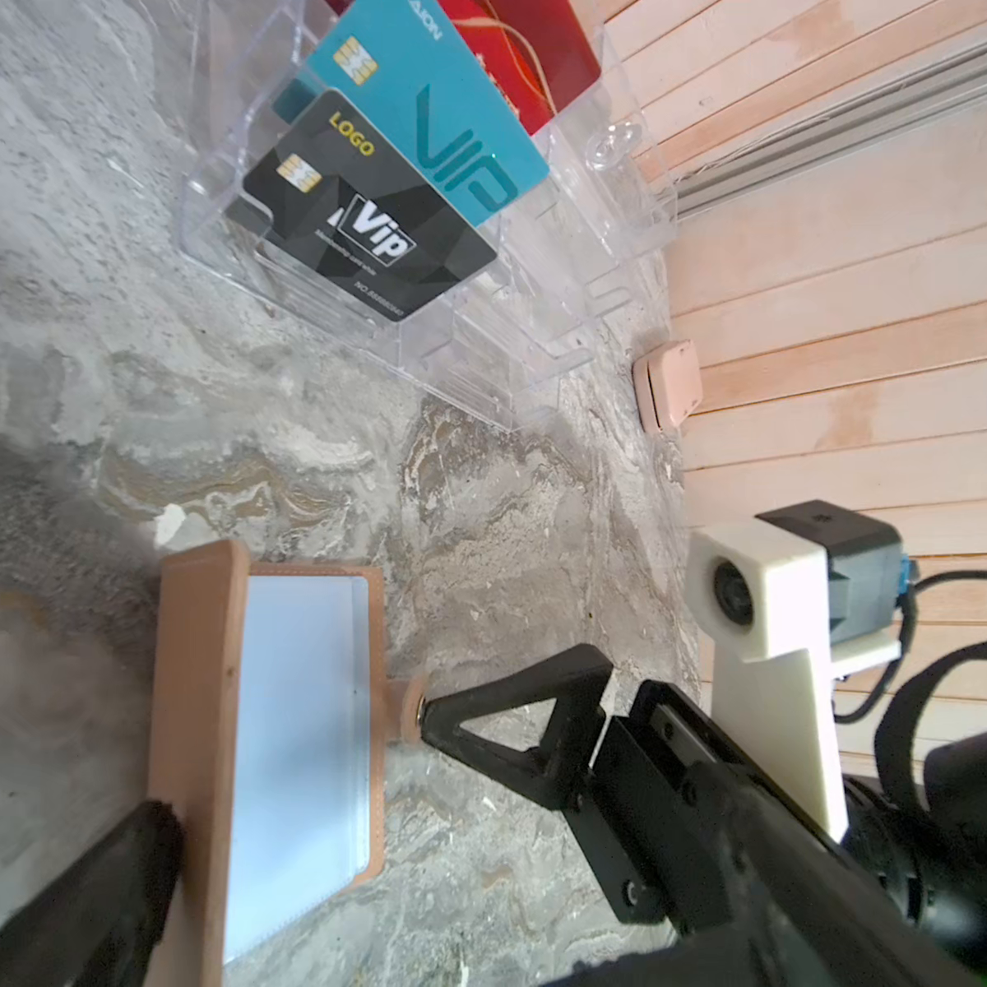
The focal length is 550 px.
Q1. wondering how long the black card located at (359, 217) is
Answer in centimetres.
A1. 7.8

Q2. Estimate the distance from the camera to the black card located at (359, 217). Answer in centimetres.
A2. 18.3

